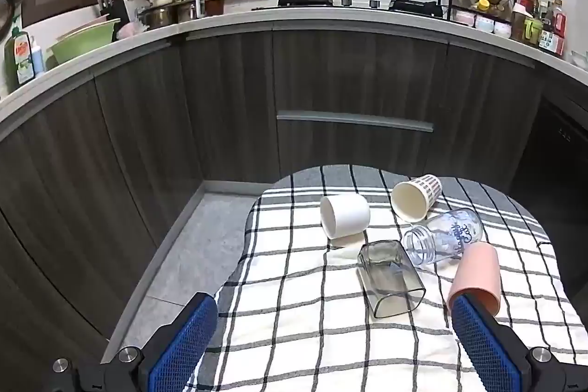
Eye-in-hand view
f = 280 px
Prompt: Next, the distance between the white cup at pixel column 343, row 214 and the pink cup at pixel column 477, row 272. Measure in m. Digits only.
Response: 0.212

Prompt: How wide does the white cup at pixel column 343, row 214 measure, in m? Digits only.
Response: 0.083

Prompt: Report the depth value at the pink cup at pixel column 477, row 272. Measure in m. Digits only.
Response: 0.335

